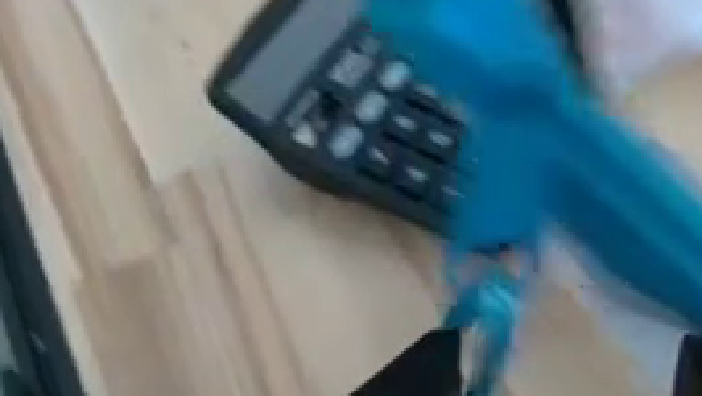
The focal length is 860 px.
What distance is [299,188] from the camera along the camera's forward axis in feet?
1.27

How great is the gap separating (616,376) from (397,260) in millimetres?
102

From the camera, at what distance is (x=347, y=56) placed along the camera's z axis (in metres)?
0.39

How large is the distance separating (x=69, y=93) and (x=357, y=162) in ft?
0.52

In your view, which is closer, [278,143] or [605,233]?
[605,233]

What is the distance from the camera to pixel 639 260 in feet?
0.28

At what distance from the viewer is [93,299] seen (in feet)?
1.20

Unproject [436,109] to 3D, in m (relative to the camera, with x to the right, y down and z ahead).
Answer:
(0.039, -0.038, 0.375)

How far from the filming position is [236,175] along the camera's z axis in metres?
0.40

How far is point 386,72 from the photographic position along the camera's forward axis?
0.39 m

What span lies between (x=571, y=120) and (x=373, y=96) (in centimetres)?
30.2

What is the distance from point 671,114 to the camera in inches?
15.48

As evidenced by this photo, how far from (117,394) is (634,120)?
0.832 feet

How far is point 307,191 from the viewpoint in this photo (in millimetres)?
387

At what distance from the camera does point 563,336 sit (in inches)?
13.00

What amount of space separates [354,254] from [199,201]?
0.08 metres

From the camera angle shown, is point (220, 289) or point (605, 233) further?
point (220, 289)

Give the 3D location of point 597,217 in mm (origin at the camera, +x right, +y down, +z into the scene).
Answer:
(25, 2, 85)

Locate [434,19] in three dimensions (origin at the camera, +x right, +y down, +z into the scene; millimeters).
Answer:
(8, -17, 82)
